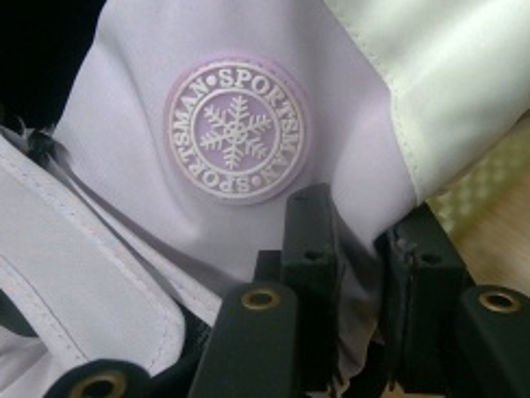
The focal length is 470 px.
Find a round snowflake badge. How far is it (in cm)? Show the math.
Location: (235, 131)
Edges: (237, 61), (237, 199)
Size in pixels = 199 − 61 = 138 px
Real size ≈ 2.5 cm
Depth = focal length × real size / size in pixels = 470 × 2.5 / 138 = 8.5 cm
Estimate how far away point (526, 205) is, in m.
0.287
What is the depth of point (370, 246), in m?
0.094
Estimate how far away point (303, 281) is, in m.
0.075
